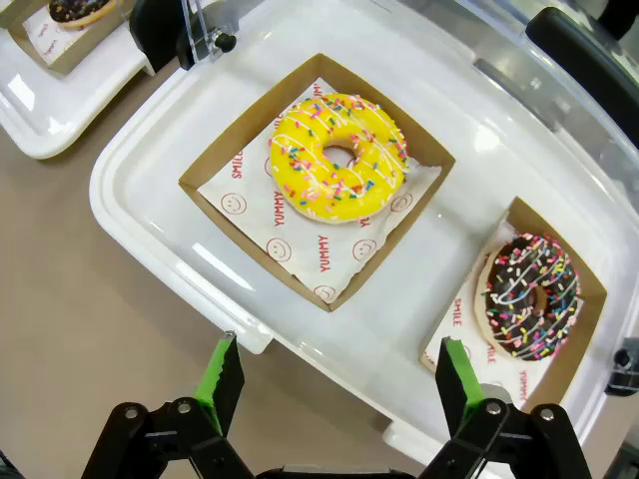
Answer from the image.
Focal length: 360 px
closest to cam between the point at 397,430 and the point at 475,209?
point at 397,430

What's the straight distance from the point at 625,325 over to the point at 390,186, in millimeters? Just the number.
270

Which lies at a shorter distance from the camera: the point at 553,112 or the point at 390,186?
point at 390,186

what is distance of the point at 349,157 to the camera
(Unit: millimeters) Just the number.
262

